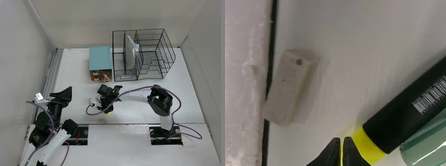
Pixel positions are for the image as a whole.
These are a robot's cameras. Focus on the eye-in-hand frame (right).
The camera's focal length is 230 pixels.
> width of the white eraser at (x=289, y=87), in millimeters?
25 millimeters
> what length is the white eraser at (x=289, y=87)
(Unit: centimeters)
5.7 centimeters
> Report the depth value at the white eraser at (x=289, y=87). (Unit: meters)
0.157 meters
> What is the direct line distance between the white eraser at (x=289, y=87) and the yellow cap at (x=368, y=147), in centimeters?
6.8 centimeters
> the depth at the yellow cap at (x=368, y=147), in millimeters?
154 millimeters
